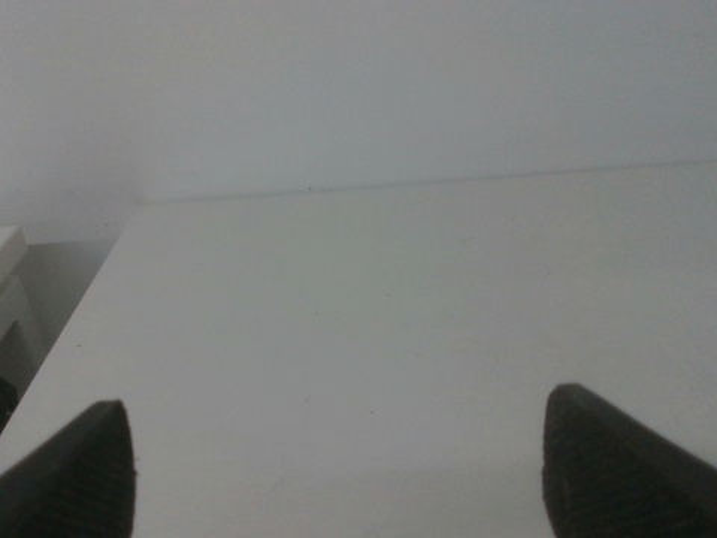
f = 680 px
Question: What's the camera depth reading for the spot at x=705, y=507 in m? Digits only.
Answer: 0.079

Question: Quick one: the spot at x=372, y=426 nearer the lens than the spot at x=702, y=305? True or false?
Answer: true

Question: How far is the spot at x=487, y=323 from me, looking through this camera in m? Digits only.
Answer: 0.433

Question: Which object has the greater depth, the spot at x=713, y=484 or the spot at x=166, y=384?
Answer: spot at x=166, y=384

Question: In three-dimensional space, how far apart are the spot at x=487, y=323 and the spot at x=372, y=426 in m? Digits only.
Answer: 0.117

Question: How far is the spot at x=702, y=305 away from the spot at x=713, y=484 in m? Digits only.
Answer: 0.390

